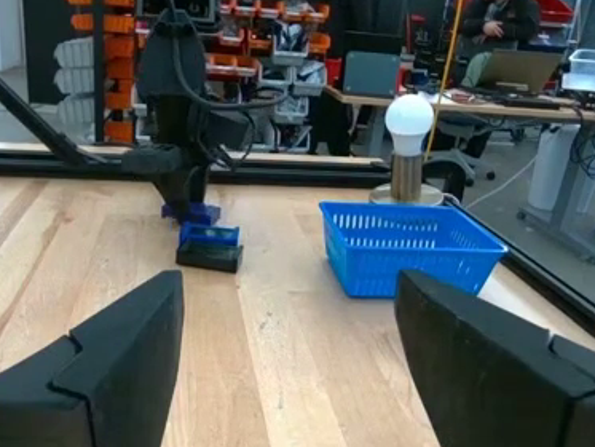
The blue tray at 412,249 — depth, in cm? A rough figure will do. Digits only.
47
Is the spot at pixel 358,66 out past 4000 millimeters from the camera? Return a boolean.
false
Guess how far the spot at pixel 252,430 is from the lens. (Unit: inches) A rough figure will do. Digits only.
12
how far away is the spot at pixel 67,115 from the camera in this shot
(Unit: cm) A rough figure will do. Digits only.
295
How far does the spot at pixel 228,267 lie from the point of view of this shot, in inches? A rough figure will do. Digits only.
20
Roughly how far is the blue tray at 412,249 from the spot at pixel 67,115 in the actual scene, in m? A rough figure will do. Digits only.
2.96
